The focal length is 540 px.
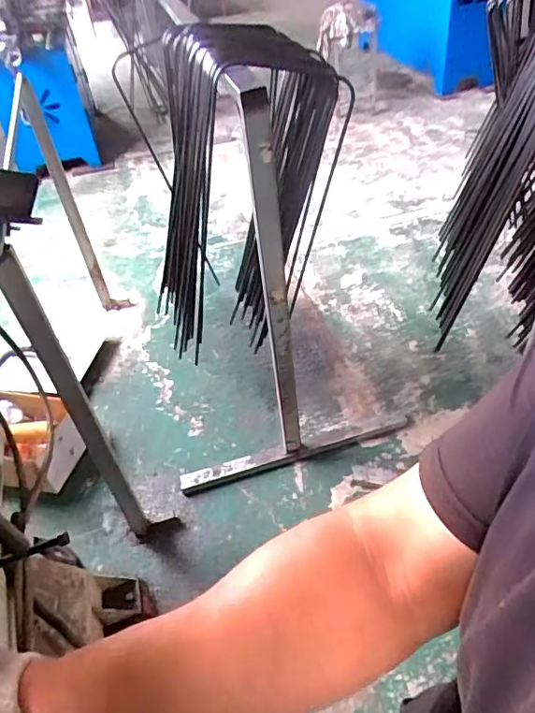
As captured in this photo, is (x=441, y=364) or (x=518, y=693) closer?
(x=518, y=693)

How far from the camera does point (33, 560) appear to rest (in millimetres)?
1305

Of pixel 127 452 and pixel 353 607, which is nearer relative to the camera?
pixel 353 607

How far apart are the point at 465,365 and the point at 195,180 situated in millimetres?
1251

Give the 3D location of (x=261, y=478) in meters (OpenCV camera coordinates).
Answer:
(-0.020, 0.408, 1.799)

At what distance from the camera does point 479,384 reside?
6.755ft

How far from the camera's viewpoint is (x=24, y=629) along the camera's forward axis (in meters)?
1.15

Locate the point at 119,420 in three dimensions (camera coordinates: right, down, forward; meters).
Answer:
(-0.558, 0.241, 2.023)

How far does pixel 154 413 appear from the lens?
2129 millimetres

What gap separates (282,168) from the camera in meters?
1.41

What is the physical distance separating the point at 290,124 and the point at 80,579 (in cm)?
128.6

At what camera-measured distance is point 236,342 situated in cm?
242.6

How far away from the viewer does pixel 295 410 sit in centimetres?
183.1

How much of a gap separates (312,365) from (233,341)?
416 mm

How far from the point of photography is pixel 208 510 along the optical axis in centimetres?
174.6

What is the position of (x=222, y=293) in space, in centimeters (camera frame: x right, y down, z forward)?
(-22.9, -31.8, 271.1)

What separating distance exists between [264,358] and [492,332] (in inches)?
37.99

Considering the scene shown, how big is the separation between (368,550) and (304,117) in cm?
124.1

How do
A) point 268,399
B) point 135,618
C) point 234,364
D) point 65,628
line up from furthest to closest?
1. point 234,364
2. point 268,399
3. point 135,618
4. point 65,628

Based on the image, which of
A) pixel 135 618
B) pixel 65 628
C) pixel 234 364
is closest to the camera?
pixel 65 628

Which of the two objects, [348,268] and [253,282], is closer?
[253,282]

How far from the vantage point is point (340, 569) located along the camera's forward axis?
0.36 metres

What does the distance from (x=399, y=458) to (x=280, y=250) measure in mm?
832
